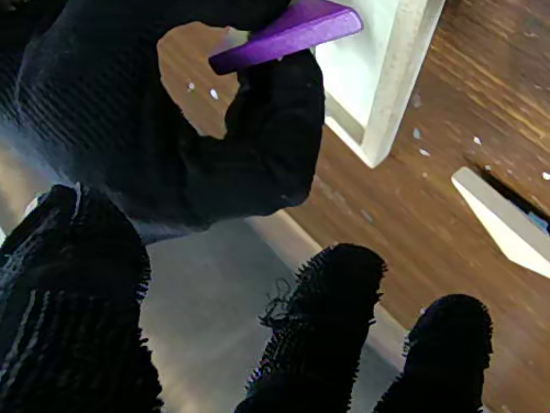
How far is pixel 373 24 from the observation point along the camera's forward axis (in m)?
0.221

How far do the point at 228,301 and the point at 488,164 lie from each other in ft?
1.308

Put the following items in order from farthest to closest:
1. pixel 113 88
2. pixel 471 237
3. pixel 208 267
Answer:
pixel 208 267, pixel 471 237, pixel 113 88

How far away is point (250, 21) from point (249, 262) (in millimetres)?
426

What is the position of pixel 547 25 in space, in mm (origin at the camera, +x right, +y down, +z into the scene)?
(77, -51, 160)

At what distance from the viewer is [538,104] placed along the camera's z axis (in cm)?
18.4

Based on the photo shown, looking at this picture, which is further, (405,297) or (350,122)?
(405,297)

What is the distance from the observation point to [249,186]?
0.213 meters

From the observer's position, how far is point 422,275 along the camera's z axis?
1.241ft

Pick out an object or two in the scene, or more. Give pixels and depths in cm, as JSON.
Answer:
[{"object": "pale square tray", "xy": [408, 2], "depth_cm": 19.2}]

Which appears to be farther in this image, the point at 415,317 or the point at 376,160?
the point at 415,317

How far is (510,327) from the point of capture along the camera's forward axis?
1.034 feet

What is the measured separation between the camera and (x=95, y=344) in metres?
0.077

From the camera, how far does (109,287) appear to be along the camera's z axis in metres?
0.083

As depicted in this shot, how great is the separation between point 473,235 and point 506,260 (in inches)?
0.79

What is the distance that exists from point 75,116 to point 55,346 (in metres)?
0.141

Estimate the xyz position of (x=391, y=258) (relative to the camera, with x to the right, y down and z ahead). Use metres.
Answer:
(0.080, 0.035, 0.405)

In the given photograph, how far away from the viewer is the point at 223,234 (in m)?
0.630
